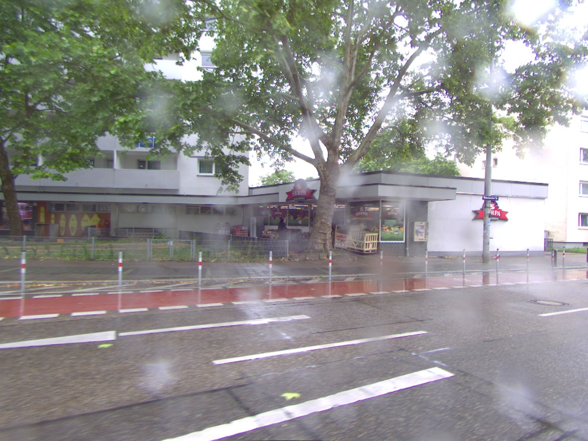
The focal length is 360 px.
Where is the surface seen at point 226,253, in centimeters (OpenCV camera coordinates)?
(-280, 130, 1492)

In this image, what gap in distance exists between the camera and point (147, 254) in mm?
14398

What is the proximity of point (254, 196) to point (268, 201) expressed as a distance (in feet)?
7.50

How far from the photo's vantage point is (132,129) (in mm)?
10214

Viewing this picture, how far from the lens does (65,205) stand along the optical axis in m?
28.1

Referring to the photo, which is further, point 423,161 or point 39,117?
point 423,161

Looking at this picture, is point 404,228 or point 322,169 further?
point 404,228

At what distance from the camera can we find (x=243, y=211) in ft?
94.3

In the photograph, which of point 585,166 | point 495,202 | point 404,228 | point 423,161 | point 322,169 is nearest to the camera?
point 322,169

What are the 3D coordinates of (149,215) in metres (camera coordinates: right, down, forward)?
(-11.34, -0.38, 28.24)

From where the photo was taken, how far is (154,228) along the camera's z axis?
1108 inches

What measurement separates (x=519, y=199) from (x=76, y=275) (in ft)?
78.2

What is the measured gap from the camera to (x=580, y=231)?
107 ft

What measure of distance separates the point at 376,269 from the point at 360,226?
7.49 metres

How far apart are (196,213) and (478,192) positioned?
19881 millimetres

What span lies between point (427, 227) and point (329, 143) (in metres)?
8.17

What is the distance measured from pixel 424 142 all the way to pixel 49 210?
1073 inches

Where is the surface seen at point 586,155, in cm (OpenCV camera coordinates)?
(2657, -564, 3322)

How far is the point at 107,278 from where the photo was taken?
951 centimetres

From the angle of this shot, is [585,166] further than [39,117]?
Yes

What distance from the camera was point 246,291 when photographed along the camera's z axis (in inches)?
1127

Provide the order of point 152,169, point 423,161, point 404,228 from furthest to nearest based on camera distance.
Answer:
point 423,161 > point 152,169 > point 404,228

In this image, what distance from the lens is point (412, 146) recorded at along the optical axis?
1916 centimetres
